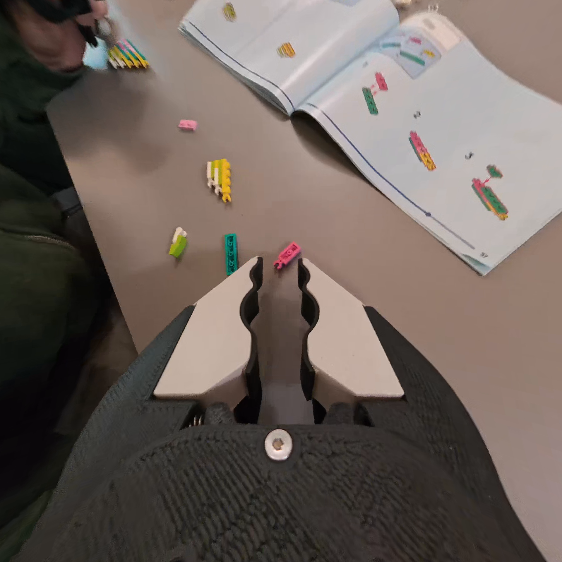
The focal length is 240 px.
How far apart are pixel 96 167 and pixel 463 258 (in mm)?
322

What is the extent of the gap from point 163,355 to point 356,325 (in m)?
0.07

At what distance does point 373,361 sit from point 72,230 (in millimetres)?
442

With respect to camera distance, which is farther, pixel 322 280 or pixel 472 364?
pixel 472 364

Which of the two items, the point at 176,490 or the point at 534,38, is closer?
the point at 176,490

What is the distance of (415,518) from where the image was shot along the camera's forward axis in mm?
41

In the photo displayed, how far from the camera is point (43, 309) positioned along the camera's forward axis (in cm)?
21.8

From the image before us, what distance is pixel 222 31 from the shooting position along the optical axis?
0.24 meters

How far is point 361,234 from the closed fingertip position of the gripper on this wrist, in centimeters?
6.0

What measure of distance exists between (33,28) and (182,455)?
38.6cm

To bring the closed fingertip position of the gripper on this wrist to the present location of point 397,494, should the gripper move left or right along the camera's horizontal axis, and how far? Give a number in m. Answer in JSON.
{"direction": "right", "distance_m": 0.022}

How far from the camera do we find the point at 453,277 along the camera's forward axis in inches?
5.72

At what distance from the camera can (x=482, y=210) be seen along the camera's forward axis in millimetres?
152

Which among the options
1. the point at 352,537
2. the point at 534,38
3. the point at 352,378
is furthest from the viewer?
the point at 534,38

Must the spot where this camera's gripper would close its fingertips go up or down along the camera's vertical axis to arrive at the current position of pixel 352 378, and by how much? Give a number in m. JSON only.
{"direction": "down", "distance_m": 0.042}

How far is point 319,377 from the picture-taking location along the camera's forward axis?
0.07 meters

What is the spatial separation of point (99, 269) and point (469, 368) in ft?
1.38

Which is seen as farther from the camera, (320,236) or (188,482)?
(320,236)

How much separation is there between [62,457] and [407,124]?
382 mm

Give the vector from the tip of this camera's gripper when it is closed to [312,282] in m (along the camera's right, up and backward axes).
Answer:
(0.015, -0.014, 0.044)

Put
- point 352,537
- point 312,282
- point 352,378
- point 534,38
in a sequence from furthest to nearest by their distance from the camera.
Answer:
point 534,38, point 312,282, point 352,378, point 352,537

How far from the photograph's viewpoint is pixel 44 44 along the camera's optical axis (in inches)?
9.13

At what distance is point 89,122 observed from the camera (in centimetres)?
25.3

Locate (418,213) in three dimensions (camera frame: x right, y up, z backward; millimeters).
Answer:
(93, 46, -160)

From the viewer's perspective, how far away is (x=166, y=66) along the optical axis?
25.3 centimetres

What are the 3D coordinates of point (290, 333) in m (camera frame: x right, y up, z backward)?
(0.006, -0.035, -0.155)

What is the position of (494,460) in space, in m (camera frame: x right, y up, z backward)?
(0.108, -0.091, -0.119)
